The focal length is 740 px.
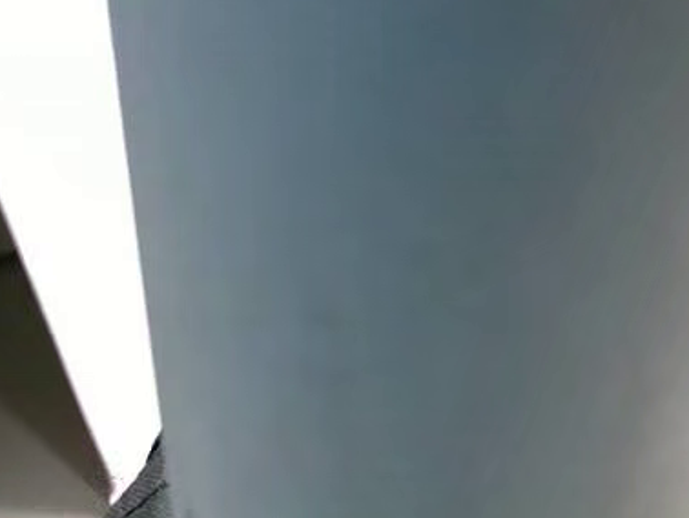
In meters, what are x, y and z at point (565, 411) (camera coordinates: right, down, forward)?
(0.015, 0.010, 0.049)

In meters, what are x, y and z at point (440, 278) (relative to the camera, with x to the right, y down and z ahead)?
(0.006, 0.001, 0.048)

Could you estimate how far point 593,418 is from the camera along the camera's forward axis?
50 mm

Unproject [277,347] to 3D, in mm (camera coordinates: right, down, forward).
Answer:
(-5, 6, 52)

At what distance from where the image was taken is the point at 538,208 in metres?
0.046

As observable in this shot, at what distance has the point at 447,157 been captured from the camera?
46mm

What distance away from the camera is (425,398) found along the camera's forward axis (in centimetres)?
5.0

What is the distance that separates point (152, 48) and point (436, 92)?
0.021 m

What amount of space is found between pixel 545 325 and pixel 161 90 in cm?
3.1

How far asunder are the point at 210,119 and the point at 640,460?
0.037m

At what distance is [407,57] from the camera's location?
0.045 metres

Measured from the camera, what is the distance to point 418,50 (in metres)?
0.045

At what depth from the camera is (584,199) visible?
0.046 meters

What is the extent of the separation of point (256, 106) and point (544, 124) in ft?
0.059

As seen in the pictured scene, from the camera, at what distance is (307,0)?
0.045 meters

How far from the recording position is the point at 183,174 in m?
0.053
